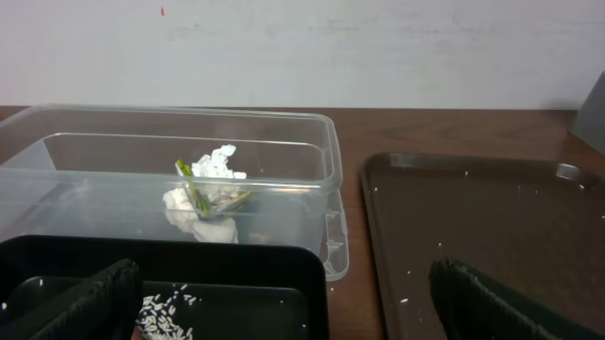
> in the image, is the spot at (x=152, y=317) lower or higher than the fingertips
Lower.
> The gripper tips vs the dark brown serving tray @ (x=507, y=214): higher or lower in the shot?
Lower.
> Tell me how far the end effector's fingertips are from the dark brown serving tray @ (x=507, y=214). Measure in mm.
368 mm.
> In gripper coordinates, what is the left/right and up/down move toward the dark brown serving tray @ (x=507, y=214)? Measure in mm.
Right 249 mm, down 145 mm.
